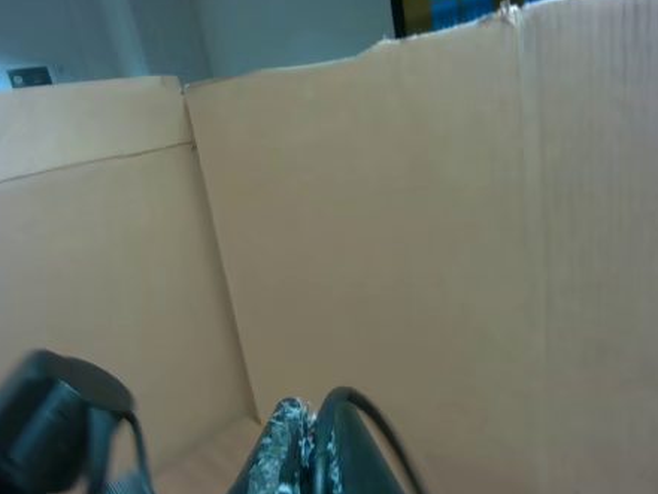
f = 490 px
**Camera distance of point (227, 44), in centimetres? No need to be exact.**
328 cm.

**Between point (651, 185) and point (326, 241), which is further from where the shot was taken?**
Point (326, 241).

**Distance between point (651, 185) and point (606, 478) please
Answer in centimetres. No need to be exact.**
32 cm.

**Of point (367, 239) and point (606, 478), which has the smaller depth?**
Point (606, 478).

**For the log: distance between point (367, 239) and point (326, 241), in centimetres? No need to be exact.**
9 cm.

